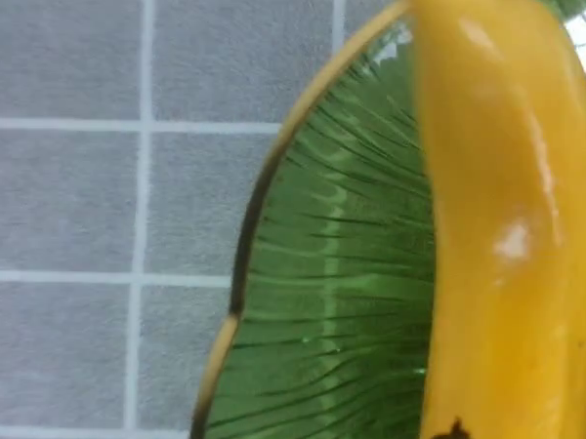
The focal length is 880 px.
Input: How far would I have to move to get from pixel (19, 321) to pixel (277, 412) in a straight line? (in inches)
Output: 3.1 in
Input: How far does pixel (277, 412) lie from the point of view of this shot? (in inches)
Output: 7.9 in
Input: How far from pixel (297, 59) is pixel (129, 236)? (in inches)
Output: 2.5 in
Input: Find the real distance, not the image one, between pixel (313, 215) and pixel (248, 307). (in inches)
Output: 1.0 in
